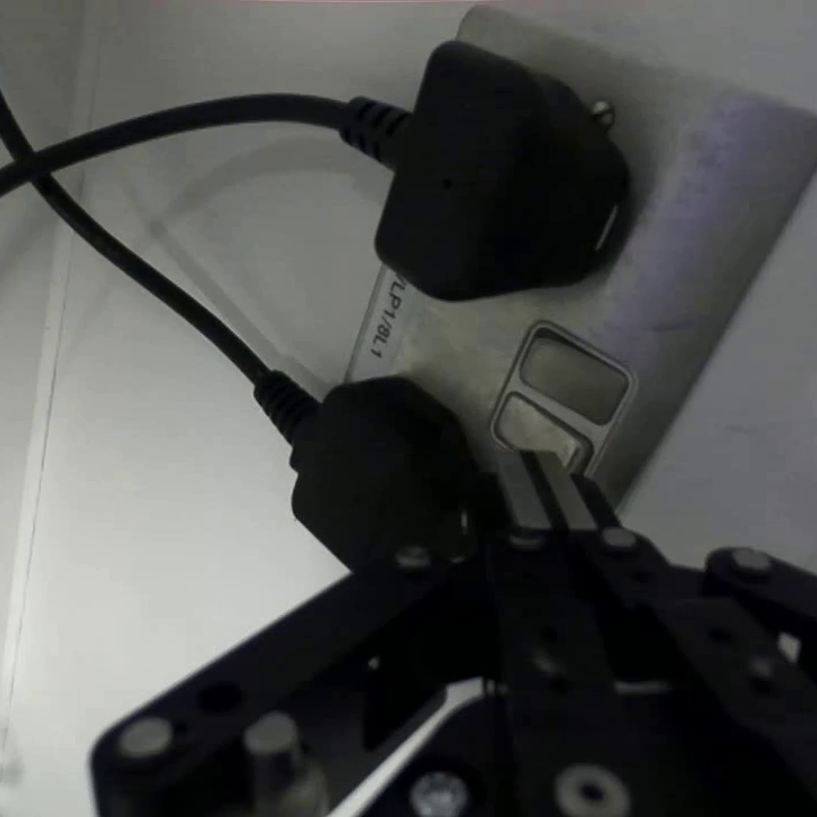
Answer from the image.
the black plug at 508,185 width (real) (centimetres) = 4.7
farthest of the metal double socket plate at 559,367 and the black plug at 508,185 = metal double socket plate
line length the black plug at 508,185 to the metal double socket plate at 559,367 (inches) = 1.8
